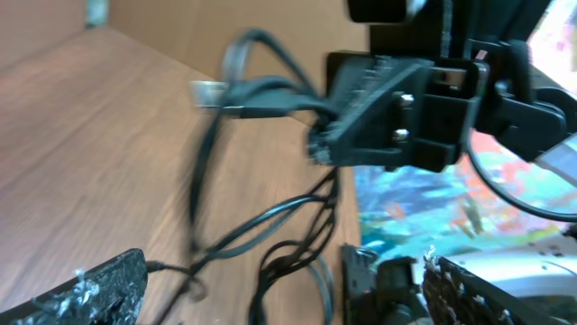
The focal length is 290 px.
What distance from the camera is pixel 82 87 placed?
0.60 metres

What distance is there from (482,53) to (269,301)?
45.1 cm

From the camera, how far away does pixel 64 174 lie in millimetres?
466

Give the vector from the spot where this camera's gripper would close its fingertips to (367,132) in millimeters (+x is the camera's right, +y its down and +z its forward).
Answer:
(45, -51, 71)

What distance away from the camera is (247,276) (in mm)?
500

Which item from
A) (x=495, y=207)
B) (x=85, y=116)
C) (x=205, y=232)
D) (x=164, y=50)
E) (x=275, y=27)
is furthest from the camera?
(x=495, y=207)

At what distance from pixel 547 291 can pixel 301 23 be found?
27.40 inches

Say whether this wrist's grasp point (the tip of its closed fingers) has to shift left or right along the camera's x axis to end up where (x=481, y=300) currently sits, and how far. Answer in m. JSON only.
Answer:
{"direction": "right", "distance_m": 0.046}

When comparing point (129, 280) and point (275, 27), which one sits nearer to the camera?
point (129, 280)

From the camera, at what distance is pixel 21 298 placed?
0.35 m

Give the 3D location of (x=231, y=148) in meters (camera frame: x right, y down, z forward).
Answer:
(-0.137, -0.034, 0.692)

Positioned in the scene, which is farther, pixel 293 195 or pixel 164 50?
pixel 164 50

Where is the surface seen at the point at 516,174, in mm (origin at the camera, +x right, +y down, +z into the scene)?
(769, 39, 984)

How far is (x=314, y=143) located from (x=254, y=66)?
0.73 metres

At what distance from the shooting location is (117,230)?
17.65 inches

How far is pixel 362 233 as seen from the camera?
127.8 centimetres

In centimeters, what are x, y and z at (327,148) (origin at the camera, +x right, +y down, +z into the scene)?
(1.8, -0.7, 14.2)

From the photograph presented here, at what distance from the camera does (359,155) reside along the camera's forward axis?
0.529 feet

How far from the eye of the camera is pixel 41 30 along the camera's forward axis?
59.6 centimetres

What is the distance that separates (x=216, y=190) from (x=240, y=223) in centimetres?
8.3

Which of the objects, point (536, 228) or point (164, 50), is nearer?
point (164, 50)

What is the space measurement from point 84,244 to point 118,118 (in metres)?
0.28

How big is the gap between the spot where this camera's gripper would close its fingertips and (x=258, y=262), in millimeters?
461

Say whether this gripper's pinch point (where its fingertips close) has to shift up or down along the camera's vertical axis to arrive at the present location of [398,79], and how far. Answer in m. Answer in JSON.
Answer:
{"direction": "up", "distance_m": 0.079}

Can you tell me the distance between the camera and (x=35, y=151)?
46.9 centimetres

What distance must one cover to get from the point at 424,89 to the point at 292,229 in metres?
0.48

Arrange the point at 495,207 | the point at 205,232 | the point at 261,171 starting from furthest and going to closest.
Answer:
the point at 495,207, the point at 261,171, the point at 205,232
